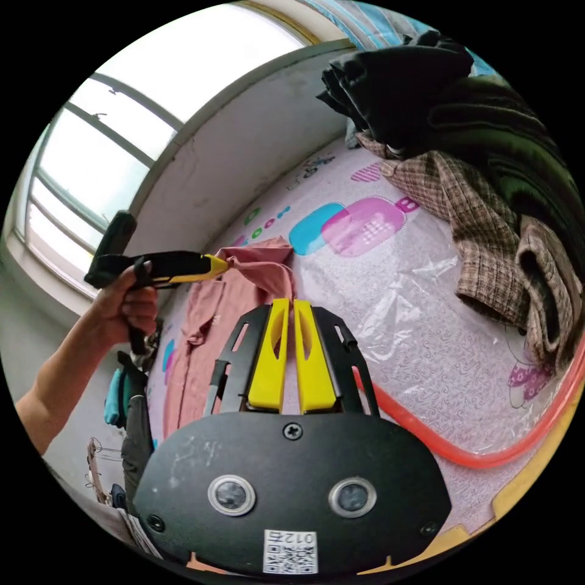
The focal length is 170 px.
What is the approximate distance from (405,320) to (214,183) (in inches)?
37.02

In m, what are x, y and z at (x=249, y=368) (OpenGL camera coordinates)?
(-0.019, -0.031, -0.069)

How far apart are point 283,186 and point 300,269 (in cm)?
56.3

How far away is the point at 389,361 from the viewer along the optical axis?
0.611 ft

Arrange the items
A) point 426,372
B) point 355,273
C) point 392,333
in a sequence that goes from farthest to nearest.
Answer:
1. point 355,273
2. point 392,333
3. point 426,372

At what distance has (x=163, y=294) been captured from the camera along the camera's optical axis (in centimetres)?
100.1

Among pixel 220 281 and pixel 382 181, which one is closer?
pixel 382 181

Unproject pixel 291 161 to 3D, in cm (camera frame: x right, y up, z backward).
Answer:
(-0.6, 70.9, -72.6)

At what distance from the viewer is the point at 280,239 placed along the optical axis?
423 mm

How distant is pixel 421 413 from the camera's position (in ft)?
0.437

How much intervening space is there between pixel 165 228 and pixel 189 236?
147mm

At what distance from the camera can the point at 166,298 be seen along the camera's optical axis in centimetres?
103.3

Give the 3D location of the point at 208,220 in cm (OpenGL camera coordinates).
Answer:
(-45.9, 41.8, -81.0)

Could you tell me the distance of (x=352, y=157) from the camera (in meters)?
0.480

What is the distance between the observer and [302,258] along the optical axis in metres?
0.372

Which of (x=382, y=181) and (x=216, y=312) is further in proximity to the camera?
(x=216, y=312)

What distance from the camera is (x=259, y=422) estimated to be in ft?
0.148

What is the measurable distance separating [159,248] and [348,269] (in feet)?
3.391

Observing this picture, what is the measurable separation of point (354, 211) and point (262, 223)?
0.368m

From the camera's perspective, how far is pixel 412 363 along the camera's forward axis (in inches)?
6.60

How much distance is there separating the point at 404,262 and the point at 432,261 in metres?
0.044

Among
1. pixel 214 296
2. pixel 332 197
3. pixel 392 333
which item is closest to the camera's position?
pixel 392 333

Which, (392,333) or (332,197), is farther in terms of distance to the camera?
(332,197)
